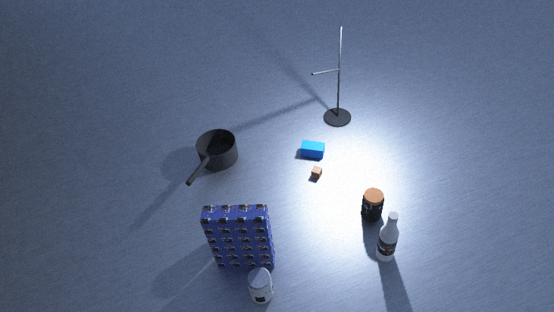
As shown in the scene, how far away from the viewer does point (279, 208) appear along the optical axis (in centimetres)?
147.4

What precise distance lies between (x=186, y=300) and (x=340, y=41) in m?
1.11

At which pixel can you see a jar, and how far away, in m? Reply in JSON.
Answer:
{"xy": [372, 204], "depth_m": 1.314}

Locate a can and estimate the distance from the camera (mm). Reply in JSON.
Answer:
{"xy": [260, 285], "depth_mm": 1152}

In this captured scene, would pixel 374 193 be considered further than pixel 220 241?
Yes

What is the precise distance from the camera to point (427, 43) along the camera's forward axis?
2208mm

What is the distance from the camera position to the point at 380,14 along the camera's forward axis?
2.51 m

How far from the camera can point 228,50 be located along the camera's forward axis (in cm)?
232.2

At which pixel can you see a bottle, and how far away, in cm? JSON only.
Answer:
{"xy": [388, 238], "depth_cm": 118.2}

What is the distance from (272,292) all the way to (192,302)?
0.865 feet

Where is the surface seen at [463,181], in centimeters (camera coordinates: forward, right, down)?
(148.3, 75.1, 10.4)

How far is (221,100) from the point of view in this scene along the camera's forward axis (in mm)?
1977

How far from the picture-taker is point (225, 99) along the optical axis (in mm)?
1983

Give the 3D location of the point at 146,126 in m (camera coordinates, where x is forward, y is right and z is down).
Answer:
(1.880, -0.639, -0.146)

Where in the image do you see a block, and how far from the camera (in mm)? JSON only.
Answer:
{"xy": [312, 149], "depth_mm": 1611}

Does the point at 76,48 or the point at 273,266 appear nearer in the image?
the point at 273,266

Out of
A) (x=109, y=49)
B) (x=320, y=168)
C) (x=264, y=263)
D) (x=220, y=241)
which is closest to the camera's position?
(x=220, y=241)

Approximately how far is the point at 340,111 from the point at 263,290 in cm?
97.2

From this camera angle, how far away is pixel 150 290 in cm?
129.2

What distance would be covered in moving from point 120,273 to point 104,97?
43.31 inches

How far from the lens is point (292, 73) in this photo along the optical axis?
2.10 m
